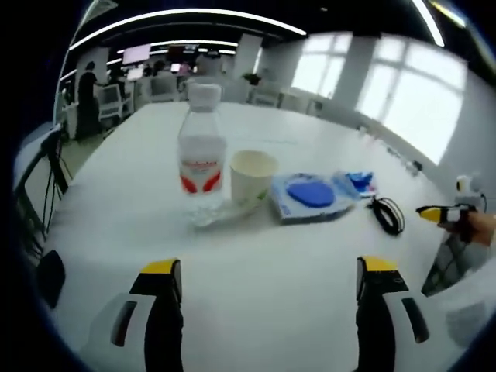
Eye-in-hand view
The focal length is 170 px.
Input: Estimate where the blue tissue pack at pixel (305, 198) is relative to the camera in 3D, returning x, y, z in cm with axes x right, y down, z forward.
Output: (7.7, 1.3, 30.2)
Input: Estimate the camera-relative 3D coordinates of the bottle. Units: cm. Axes: x right, y down, z forward.
Output: (-5.9, -4.4, 14.7)
Input: x, y, z in cm of the paper cup relative to the camera (x right, y down, z forward)?
Output: (-1.6, -3.4, 25.1)
